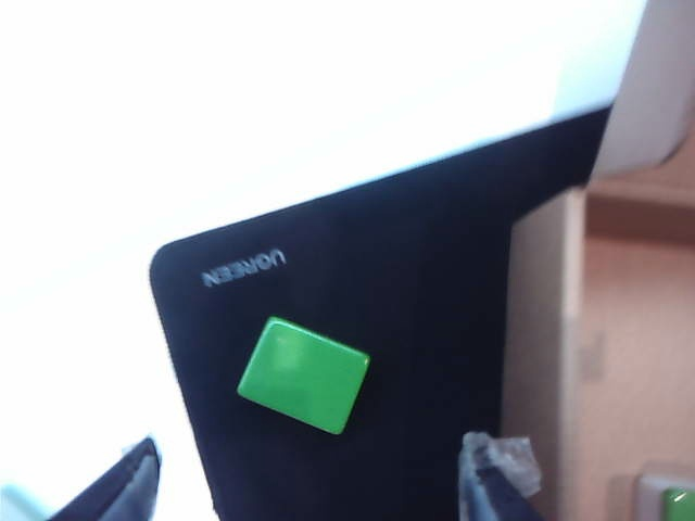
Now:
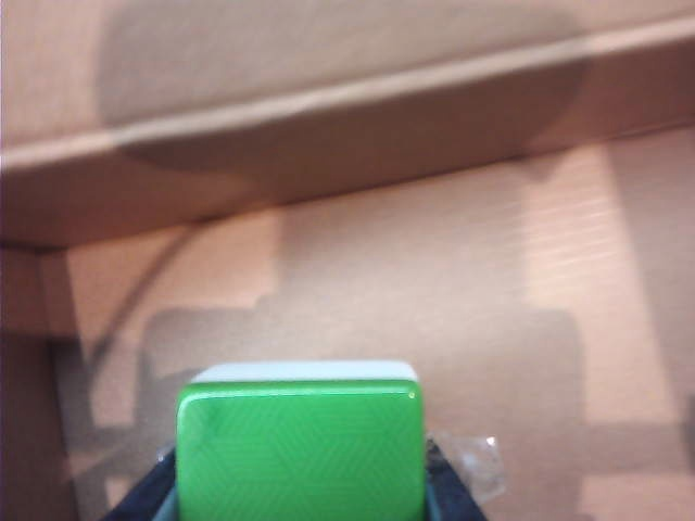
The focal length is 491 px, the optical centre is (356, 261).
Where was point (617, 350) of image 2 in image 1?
out of view
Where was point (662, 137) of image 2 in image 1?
out of view
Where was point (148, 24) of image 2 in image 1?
out of view
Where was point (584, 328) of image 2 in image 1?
out of view
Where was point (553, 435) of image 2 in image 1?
out of view
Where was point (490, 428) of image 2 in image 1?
out of view
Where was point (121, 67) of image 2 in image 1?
out of view
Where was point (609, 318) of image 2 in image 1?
out of view
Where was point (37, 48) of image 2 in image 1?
out of view
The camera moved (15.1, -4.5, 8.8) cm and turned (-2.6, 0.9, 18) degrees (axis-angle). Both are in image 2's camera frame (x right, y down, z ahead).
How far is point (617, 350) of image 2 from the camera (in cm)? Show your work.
In image 1: out of view, so can't triangulate
Estimated depth: about 13.4 cm
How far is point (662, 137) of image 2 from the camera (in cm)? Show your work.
In image 1: out of view, so can't triangulate
Estimated depth: about 13.9 cm
